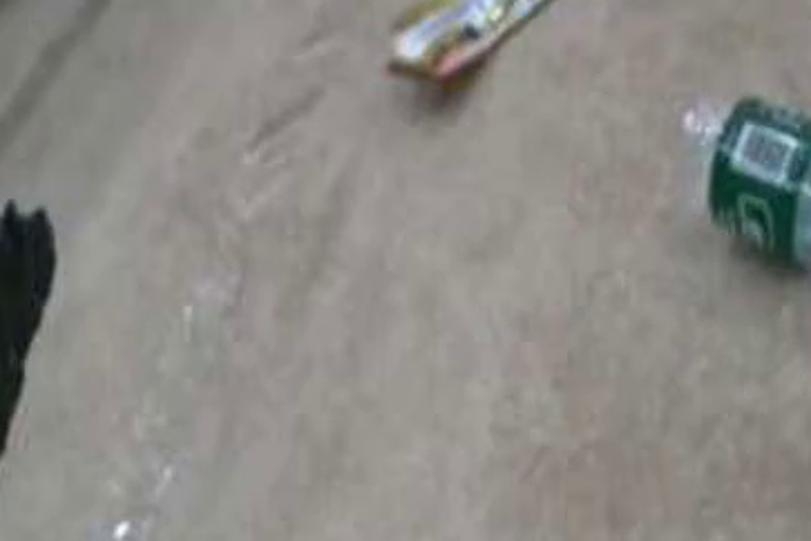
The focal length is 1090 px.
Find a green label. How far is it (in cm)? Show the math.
Position in the image: (767, 155)
Endpoints: (713, 160), (803, 192)
Span in the image = √((803 - 713)² + (192 - 160)²) = 96 px
Physical span ≈ 5.0 cm
Distance = focal length · physical span / span in the image = 1090 · 5.0 / 96 = 56.8 cm
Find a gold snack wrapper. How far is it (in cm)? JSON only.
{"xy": [461, 21], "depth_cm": 86.6}
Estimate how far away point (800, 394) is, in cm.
55.9
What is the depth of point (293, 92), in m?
0.919
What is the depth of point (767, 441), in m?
0.548
